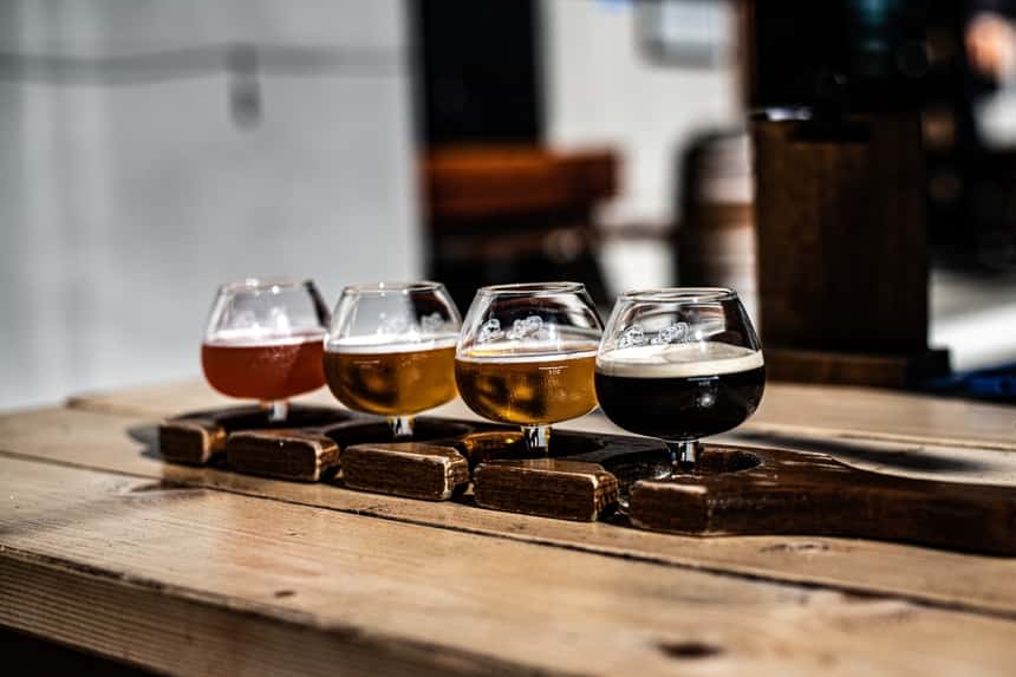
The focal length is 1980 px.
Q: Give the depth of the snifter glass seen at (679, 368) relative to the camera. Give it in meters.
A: The z-distance from the camera to the snifter glass seen at (679, 368) is 0.775 m.
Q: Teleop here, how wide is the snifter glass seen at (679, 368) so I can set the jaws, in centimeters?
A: For the snifter glass seen at (679, 368), the width is 6.9 cm.
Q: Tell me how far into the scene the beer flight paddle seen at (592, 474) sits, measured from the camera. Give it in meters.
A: The z-distance from the camera to the beer flight paddle seen at (592, 474) is 0.801 m.
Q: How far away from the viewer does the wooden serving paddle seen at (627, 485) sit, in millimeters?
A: The z-distance from the camera to the wooden serving paddle seen at (627, 485) is 815 mm.
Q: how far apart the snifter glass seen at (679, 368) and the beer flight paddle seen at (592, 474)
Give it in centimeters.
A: The Euclidean distance from the snifter glass seen at (679, 368) to the beer flight paddle seen at (592, 474) measures 6.1 cm.
